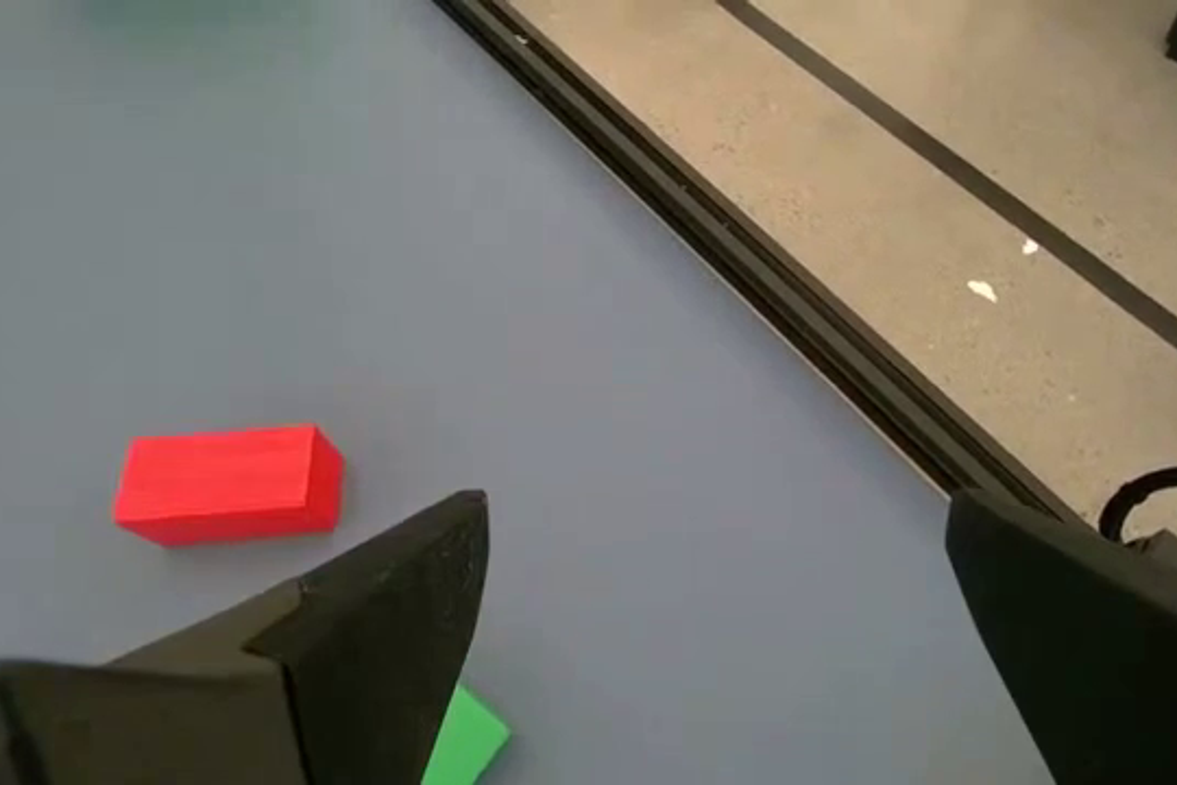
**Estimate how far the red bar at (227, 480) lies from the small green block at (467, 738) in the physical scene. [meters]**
0.114

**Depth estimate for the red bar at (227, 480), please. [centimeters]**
22.9

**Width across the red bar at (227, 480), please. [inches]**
1.5

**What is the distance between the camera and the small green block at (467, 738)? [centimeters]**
20.8

